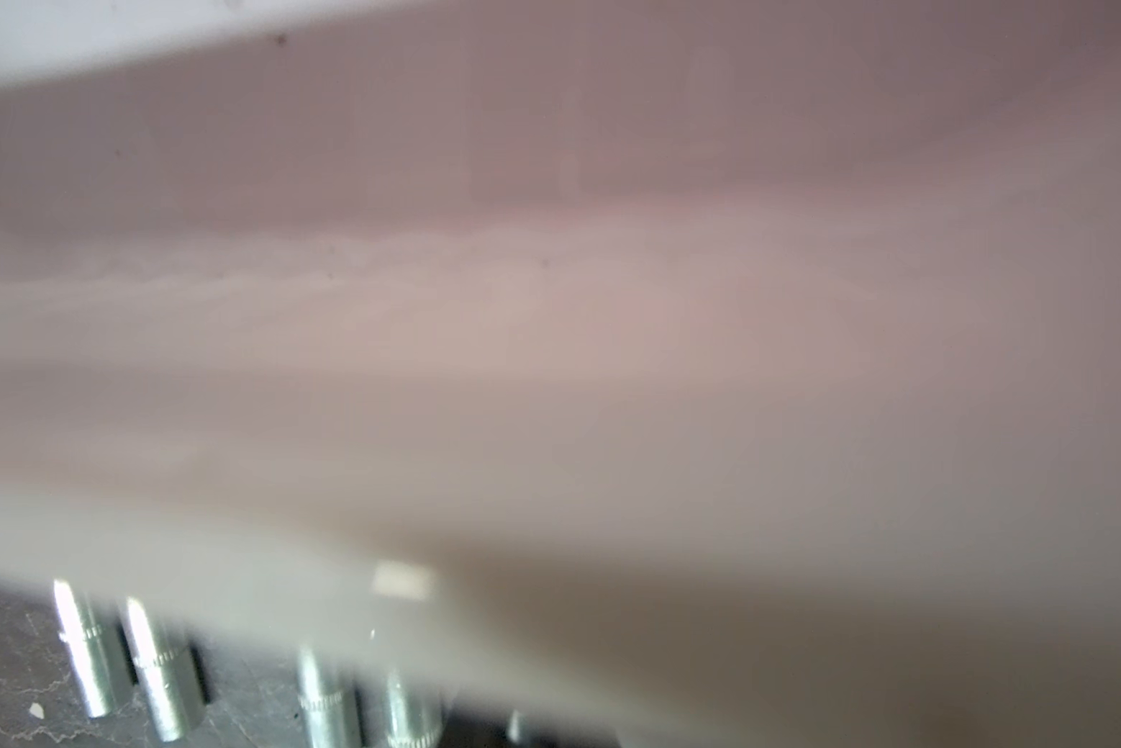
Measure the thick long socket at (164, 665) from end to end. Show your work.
Physical size ≈ 3.5 cm
Edge pixels: (148, 613), (185, 733)
Size in the image = sqrt((185 - 148)^2 + (733 - 613)^2) = 126 px
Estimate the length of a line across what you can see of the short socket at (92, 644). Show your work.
Physical size ≈ 3.7 cm
Edge pixels: (75, 591), (114, 709)
Size in the image = sqrt((114 - 75)^2 + (709 - 591)^2) = 124 px
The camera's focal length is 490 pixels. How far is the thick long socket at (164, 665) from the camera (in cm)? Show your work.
Depth = focal length * physical size / size in the image = 490 * 3.5 / 126 = 13.6 cm
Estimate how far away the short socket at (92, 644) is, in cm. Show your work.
Depth = focal length * physical size / size in the image = 490 * 3.7 / 124 = 14.6 cm
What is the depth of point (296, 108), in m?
0.078
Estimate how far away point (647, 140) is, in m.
0.065
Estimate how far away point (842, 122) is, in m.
0.058
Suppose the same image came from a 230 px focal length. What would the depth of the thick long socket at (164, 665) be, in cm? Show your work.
Depth = focal length * physical size / size in the image = 230 * 3.5 / 126 = 6.4 cm
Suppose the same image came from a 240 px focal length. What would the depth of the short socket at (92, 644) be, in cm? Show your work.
Depth = focal length * physical size / size in the image = 240 * 3.7 / 124 = 7.2 cm
